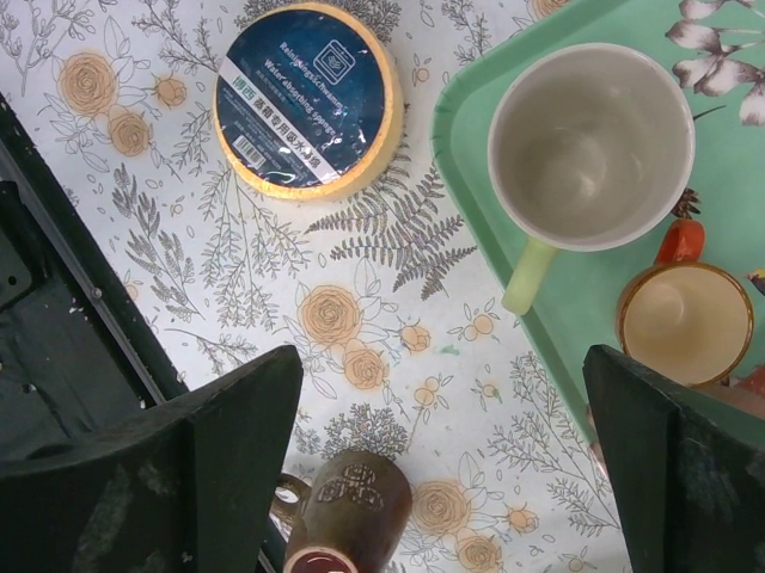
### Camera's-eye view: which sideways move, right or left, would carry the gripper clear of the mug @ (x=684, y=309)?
left

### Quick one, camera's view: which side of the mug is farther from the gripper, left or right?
right

